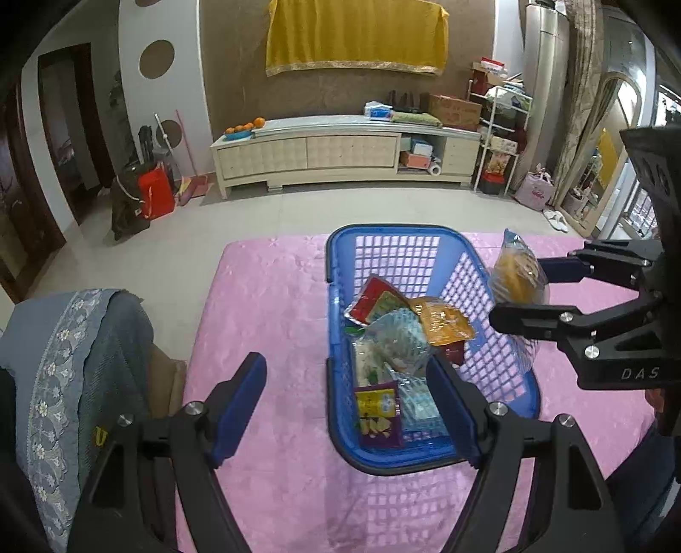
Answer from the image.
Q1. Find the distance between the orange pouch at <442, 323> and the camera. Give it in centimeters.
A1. 30 centimetres

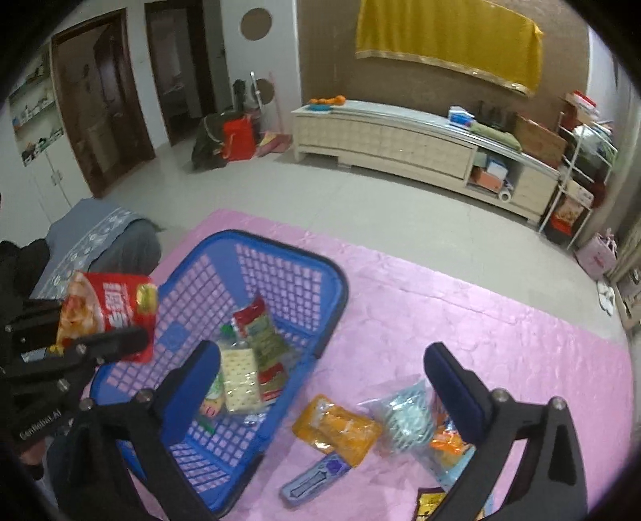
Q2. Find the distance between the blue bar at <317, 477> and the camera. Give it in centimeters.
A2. 19 centimetres

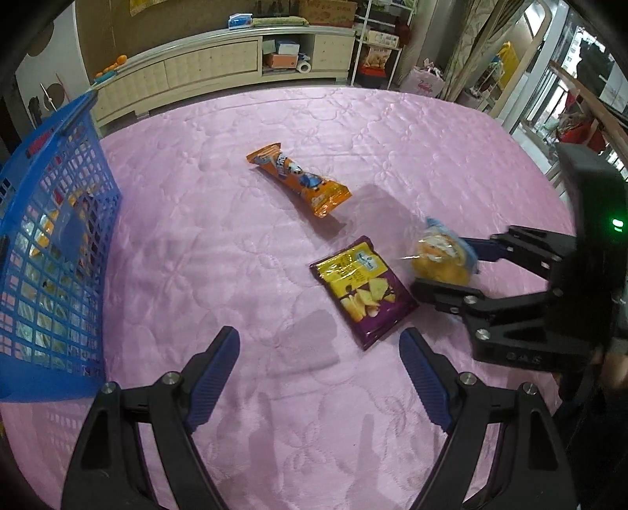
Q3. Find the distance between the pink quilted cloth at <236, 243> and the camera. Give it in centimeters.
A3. 18 centimetres

